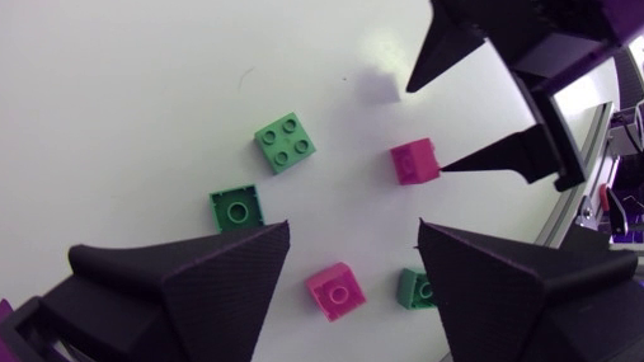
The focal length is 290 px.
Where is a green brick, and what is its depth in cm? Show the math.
Position in the image: (286, 145)
Edges: (273, 123), (296, 162)
Span in the image = sqrt((296 - 273)^2 + (162 - 123)^2) = 45 px
Physical span ≈ 3.0 cm
Distance = focal length * physical span / span in the image = 290 * 3.0 / 45 = 19.3 cm
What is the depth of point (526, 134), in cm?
14.1
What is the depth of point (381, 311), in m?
0.213
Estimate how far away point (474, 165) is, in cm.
17.7
